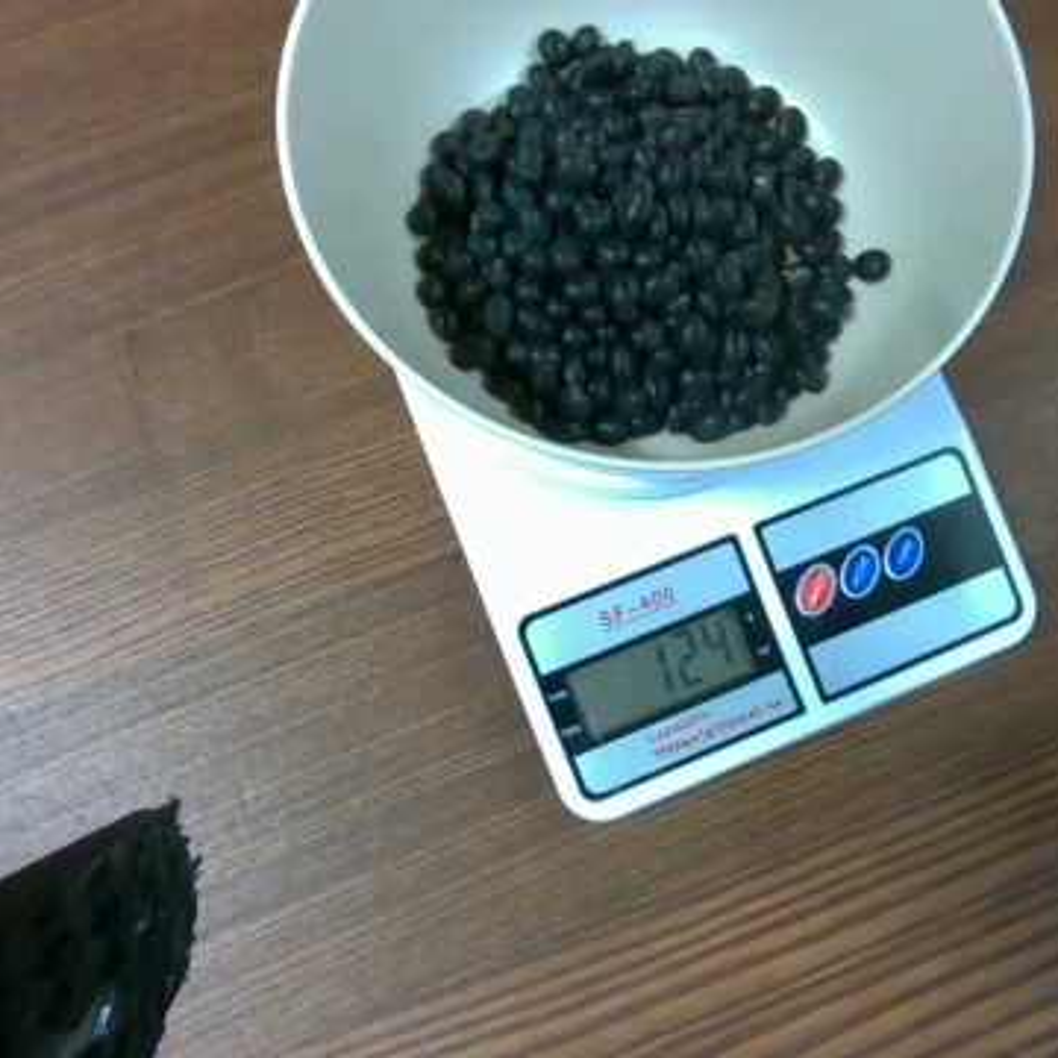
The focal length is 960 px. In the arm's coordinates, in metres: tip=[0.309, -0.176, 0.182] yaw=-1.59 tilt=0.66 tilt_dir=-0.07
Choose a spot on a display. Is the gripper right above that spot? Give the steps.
Display: at (677, 665)
Where the gripper would land: (627, 779)
Error right in the picture ~ 0.013 m
Error up in the picture ~ 0.032 m
Picture right, in the arm's axes = (cos(yaw), sin(yaw)) = (cos(-1.59), sin(-1.59)) = (-0.019, -1.000)
Picture up, in the arm's axes = (-sin(yaw), cos(yaw)) = (1.000, -0.019)
Move = error right * picture right + error up * picture up = 0.013 * (-0.019, -1.000) + 0.032 * (1.000, -0.019) = (0.032, -0.014) m
New position = tip + move = (0.309, -0.176) + (0.032, -0.014) = (0.341, -0.190) m
Distance to move = sqrt(0.032**2 + (-0.014)**2) = 0.035 m
Lined up (within 0.02 m)? 0.035 >= 0.02, so no
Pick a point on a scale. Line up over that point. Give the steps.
Scale: at (736, 603)
Where the gripper would land: (627, 779)
Error right in the picture ~ 0.030 m
Error up in the picture ~ 0.050 m
Picture right, in the arm's axes = (cos(yaw), sin(yaw)) = (cos(-1.59), sin(-1.59)) = (-0.019, -1.000)
Picture up, in the arm's axes = (-sin(yaw), cos(yaw)) = (1.000, -0.019)
Move = error right * picture right + error up * picture up = 0.030 * (-0.019, -1.000) + 0.050 * (1.000, -0.019) = (0.049, -0.031) m
New position = tip + move = (0.309, -0.176) + (0.049, -0.031) = (0.358, -0.207) m
Distance to move = sqrt(0.049**2 + (-0.031)**2) = 0.058 m
Lined up before moving (within 0.02 m)? 0.058 >= 0.02, so no
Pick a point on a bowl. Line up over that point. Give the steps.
Bowl: at (900, 72)
Where the gripper would land: (627, 779)
Error right in the picture ~ 0.067 m
Error up in the picture ~ 0.184 m
Picture right, in the arm's axes = (cos(yaw), sin(yaw)) = (cos(-1.59), sin(-1.59)) = (-0.019, -1.000)
Picture up, in the arm's axes = (-sin(yaw), cos(yaw)) = (1.000, -0.019)
Move = error right * picture right + error up * picture up = 0.067 * (-0.019, -1.000) + 0.184 * (1.000, -0.019) = (0.183, -0.070) m
New position = tip + move = (0.309, -0.176) + (0.183, -0.070) = (0.492, -0.246) m
Distance to move = sqrt(0.183**2 + (-0.070)**2) = 0.196 m
Lined up before moving (within 0.02 m)? 0.196 >= 0.02, so no
